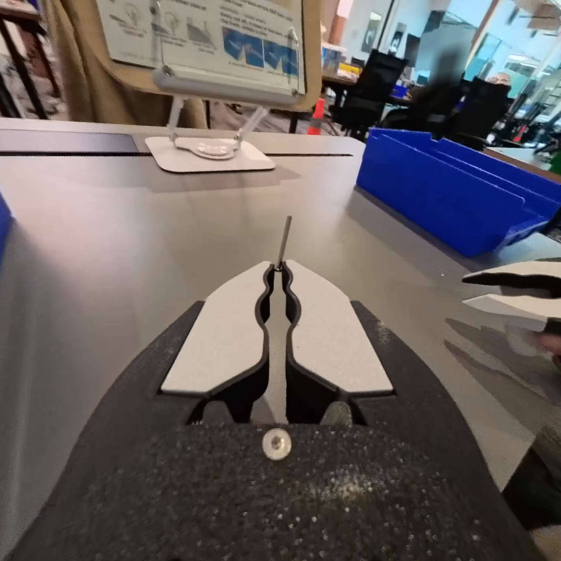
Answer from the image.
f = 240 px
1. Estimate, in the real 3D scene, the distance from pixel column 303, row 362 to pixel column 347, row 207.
Approximately 401 millimetres.
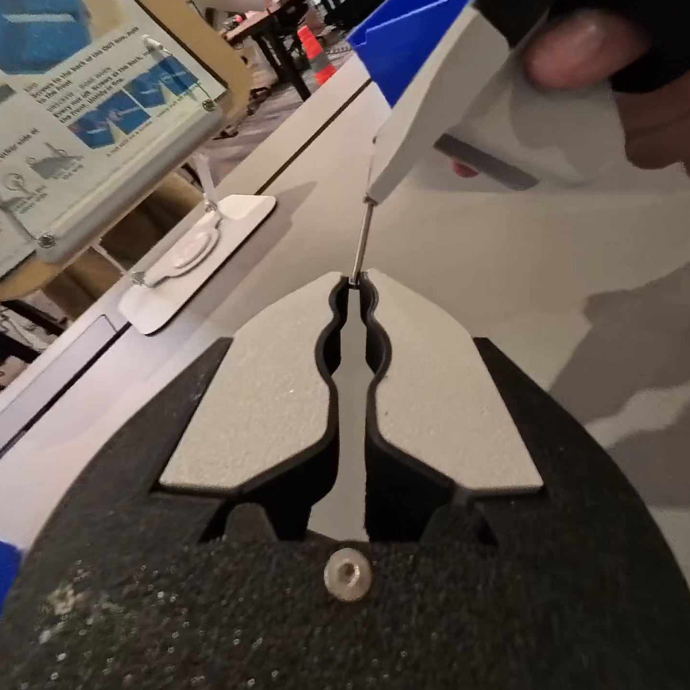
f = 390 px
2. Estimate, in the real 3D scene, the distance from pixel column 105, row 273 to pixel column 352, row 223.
Approximately 1451 millimetres.
